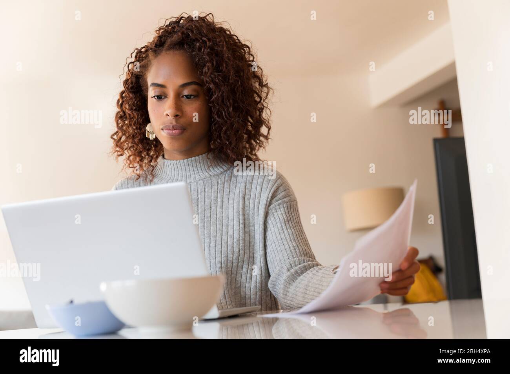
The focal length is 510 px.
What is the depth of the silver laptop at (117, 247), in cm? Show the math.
Edge pixels: (19, 273), (195, 222)
True span ≈ 27.8 cm
Apparent span = √((195 - 19)² + (273 - 222)²) = 183 px
Depth = focal length × true span / apparent span = 510 × 27.8 / 183 = 77.5 cm
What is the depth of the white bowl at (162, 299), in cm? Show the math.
Edge pixels: (104, 299), (222, 292)
True span ≈ 14.1 cm
Apparent span = √((222 - 104)² + (299 - 292)²) = 118 px
Depth = focal length × true span / apparent span = 510 × 14.1 / 118 = 60.9 cm
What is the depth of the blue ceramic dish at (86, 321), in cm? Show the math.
Edge pixels: (48, 307), (124, 325)
True span ≈ 10.7 cm
Apparent span = √((124 - 48)² + (325 - 307)²) = 78 px
Depth = focal length × true span / apparent span = 510 × 10.7 / 78 = 70.0 cm
